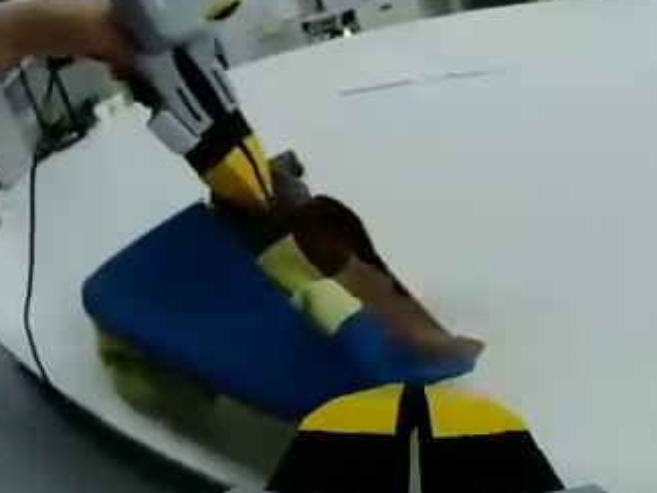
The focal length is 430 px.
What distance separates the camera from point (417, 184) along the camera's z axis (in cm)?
35.0

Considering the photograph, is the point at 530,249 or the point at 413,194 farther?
the point at 413,194

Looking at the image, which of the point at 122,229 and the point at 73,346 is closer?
the point at 73,346

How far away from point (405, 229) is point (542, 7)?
882 mm

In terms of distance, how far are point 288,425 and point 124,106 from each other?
6.167 ft

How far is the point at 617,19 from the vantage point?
591 millimetres

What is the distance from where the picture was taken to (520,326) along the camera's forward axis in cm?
20.2

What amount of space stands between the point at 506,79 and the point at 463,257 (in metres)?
0.35

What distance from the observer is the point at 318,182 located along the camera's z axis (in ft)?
1.38

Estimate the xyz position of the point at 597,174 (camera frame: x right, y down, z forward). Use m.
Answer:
(0.198, -0.051, 0.270)

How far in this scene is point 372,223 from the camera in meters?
0.33

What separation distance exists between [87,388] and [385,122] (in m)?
0.42

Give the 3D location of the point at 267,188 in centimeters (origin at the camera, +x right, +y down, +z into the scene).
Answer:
(-4.3, -3.9, 29.3)

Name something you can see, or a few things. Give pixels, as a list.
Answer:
- blue template [213, 312]

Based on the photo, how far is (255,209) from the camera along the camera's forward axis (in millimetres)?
281

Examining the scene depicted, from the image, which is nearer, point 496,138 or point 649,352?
point 649,352

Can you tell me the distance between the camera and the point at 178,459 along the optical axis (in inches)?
8.36

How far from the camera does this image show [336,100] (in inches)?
25.33
